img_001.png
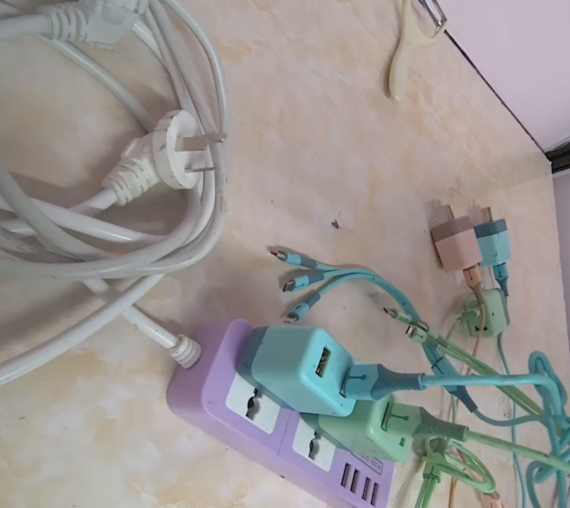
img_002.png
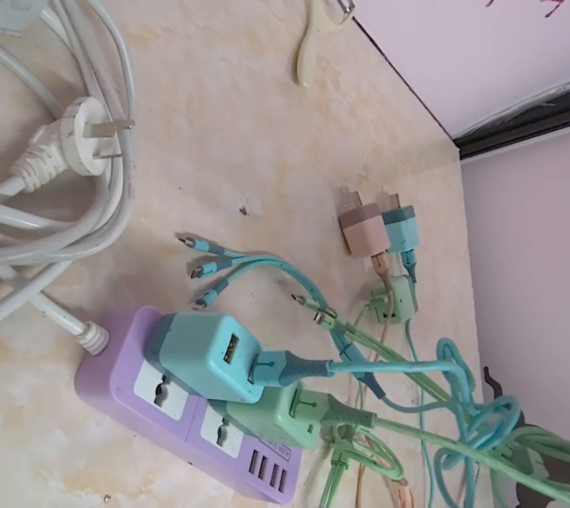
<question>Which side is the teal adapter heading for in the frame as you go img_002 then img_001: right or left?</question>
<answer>Right</answer>
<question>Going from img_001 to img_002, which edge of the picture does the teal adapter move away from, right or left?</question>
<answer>Right</answer>
